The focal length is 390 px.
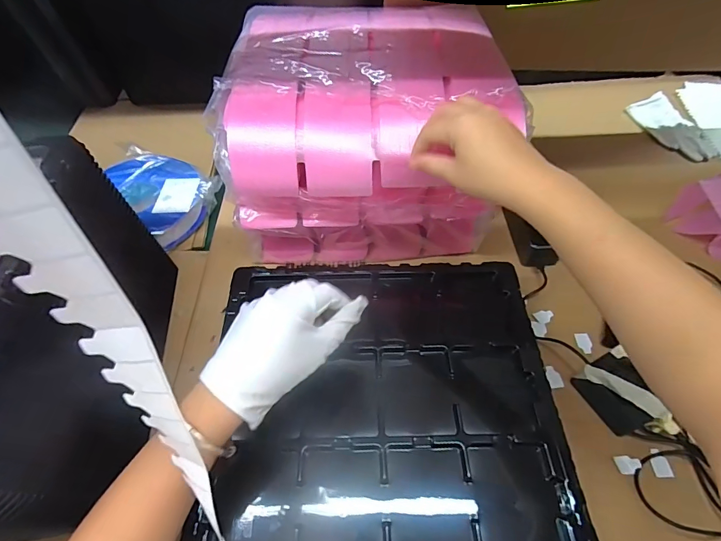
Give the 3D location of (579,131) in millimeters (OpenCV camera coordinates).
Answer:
(433, -276, 772)

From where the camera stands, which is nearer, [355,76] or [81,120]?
[355,76]

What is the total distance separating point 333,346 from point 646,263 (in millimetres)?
243

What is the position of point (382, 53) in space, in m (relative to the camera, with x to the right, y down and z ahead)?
(0.026, -0.260, 0.465)

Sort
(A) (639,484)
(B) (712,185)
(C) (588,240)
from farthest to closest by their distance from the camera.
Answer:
(B) (712,185) → (A) (639,484) → (C) (588,240)

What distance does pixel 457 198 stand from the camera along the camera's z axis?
486 millimetres

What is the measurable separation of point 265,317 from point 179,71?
2.376 ft

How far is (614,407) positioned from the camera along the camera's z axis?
456 mm

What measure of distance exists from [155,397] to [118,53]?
2.798 feet

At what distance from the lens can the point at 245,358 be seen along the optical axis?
1.038 ft

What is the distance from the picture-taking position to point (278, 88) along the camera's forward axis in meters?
0.423

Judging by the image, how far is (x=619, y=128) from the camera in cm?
74.9

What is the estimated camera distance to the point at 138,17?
0.724 meters

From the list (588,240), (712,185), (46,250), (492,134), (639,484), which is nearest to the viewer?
(46,250)

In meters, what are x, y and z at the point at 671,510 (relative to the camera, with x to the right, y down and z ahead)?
(0.318, 0.245, 0.401)

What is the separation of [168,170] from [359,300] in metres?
0.489

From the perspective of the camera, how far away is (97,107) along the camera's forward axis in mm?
822

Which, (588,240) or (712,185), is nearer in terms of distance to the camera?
(588,240)

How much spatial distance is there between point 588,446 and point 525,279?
0.757ft

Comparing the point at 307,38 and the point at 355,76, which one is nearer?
the point at 355,76

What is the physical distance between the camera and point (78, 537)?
28.8 cm

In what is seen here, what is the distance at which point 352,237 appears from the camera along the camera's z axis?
53.0 cm

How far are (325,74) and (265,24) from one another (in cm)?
15.9
